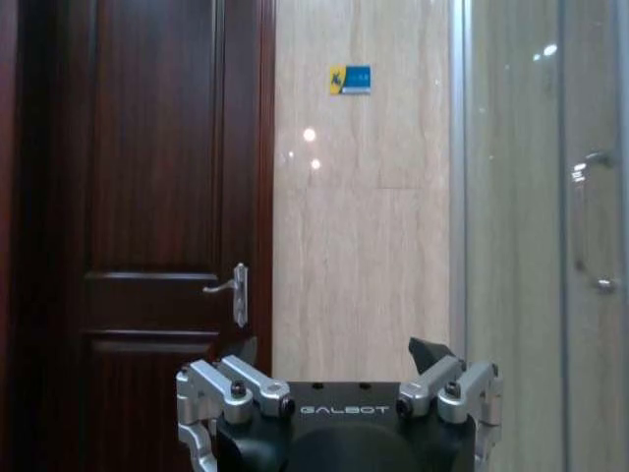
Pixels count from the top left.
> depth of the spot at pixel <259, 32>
36.5 inches.
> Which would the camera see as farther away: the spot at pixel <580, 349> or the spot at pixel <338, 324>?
The spot at pixel <338, 324>.
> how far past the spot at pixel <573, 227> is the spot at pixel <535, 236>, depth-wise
4.3 inches.
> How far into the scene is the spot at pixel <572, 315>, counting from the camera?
19.3 inches.
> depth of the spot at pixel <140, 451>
39.2 inches.
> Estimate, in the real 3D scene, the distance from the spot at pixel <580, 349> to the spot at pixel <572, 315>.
1.5 inches.
